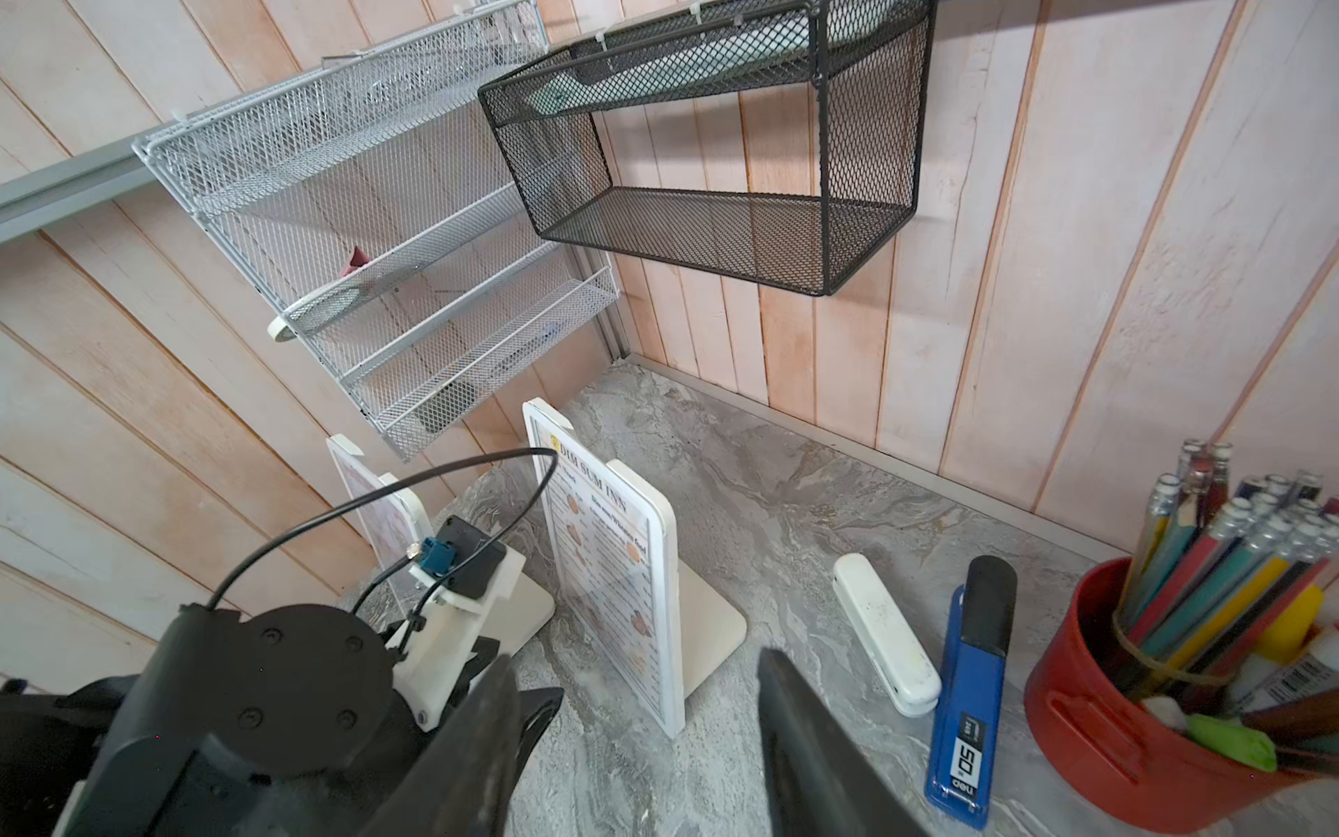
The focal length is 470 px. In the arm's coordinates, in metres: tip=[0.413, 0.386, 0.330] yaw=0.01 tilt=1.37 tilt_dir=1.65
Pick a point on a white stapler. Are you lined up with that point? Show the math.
White stapler: pixel (883, 637)
Where the gripper would land if it went straight down: below the picture
Error right in the picture ≈ 0.098 m
Error up in the picture ≈ 0.128 m
Picture right, in the arm's axes = (cos(yaw), sin(yaw)) = (cos(0.01), sin(0.01)) = (1.000, 0.010)
Picture up, in the arm's axes = (-sin(yaw), cos(yaw)) = (-0.010, 1.000)
Move = error right · picture right + error up · picture up = 0.098 · (1.000, 0.010) + 0.128 · (-0.010, 1.000) = (0.097, 0.129) m
Target = tip + move = (0.413, 0.386) + (0.097, 0.129) = (0.510, 0.515) m
Length of the move = √(0.097² + 0.129²) = 0.161 m
Lined up (within 0.02 m)? 0.161 ≥ 0.02, so no
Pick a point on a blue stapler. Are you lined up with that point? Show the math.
Blue stapler: pixel (971, 690)
Where the gripper would land if it went straight down: below the picture
Error right in the picture ≈ 0.137 m
Error up in the picture ≈ 0.089 m
Picture right, in the arm's axes = (cos(yaw), sin(yaw)) = (cos(0.01), sin(0.01)) = (1.000, 0.010)
Picture up, in the arm's axes = (-sin(yaw), cos(yaw)) = (-0.010, 1.000)
Move = error right · picture right + error up · picture up = 0.137 · (1.000, 0.010) + 0.089 · (-0.010, 1.000) = (0.136, 0.090) m
Target = tip + move = (0.413, 0.386) + (0.136, 0.090) = (0.549, 0.476) m
Length of the move = √(0.136² + 0.090²) = 0.163 m
Lined up (within 0.02 m)? 0.163 ≥ 0.02, so no
